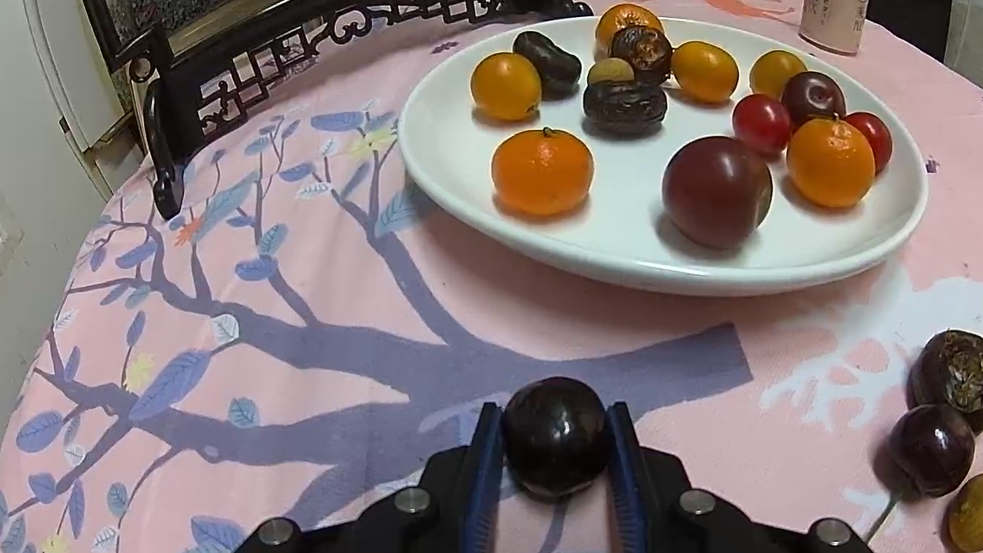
Should the photographer's focus distance for the pale drink can located at (836, 17) be set farther or nearer compared with that for the dark cherry located at (556, 437)? -> Farther.
In the picture, if the dark cherry located at (556, 437) slid a little to the right, would the sideways gap between the dark cherry located at (556, 437) and the pale drink can located at (836, 17) widen? -> No.
To drop the pale drink can located at (836, 17) out of the shot soonest, which way should the camera pan, right or left? -> Left.
